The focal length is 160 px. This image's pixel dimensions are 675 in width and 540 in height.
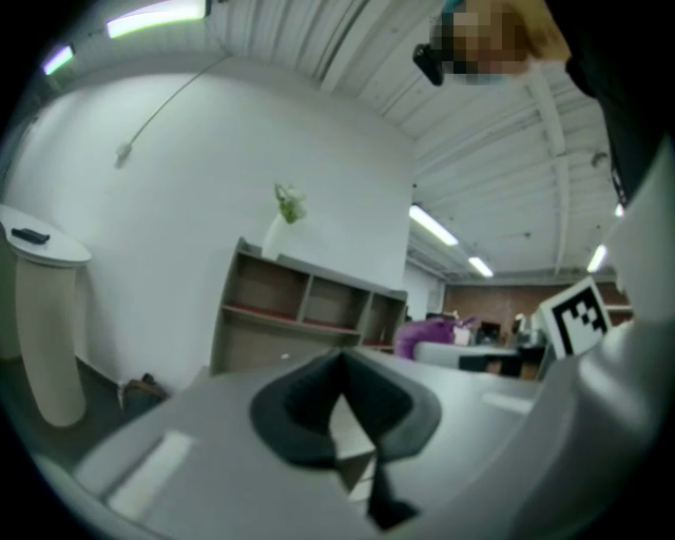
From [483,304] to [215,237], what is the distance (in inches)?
259.43

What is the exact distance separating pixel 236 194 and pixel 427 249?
405.6 cm

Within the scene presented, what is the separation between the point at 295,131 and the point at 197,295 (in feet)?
3.453

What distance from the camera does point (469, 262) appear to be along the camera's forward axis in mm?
3670

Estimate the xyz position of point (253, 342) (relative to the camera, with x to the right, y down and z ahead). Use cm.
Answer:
(-39.1, 33.3, 64.1)

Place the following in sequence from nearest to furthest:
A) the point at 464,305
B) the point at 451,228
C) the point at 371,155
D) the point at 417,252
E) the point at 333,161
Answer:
the point at 333,161, the point at 371,155, the point at 451,228, the point at 417,252, the point at 464,305

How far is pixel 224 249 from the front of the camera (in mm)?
618

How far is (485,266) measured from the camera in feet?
9.478

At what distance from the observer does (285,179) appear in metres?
0.748

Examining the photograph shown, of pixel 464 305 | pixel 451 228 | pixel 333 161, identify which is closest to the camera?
pixel 333 161

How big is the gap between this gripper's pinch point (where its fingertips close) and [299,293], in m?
0.677

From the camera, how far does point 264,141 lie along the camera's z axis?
697 mm

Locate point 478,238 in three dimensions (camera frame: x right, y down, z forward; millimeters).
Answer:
(2869, -638, 2630)

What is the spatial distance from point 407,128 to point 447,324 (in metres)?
1.884

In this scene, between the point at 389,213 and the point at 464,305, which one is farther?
the point at 464,305

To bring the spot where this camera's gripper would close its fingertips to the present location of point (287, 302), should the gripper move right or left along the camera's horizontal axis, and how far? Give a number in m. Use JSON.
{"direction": "left", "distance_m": 0.253}

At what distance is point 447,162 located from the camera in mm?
1429

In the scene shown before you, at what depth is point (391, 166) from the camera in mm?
1101

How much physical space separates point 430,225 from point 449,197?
20.96 inches

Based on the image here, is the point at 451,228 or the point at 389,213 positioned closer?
the point at 389,213

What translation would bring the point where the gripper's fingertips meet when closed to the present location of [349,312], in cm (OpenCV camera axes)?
(5.0, 18.2, 73.8)

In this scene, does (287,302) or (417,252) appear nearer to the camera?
(287,302)

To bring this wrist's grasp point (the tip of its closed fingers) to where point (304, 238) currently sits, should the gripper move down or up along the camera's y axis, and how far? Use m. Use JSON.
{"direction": "up", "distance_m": 0.209}

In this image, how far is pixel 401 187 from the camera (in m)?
1.126

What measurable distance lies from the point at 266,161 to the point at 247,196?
0.230 metres

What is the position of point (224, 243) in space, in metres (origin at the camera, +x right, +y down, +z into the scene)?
(-0.516, -0.120, 0.619)

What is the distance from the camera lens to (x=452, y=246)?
3.146 m
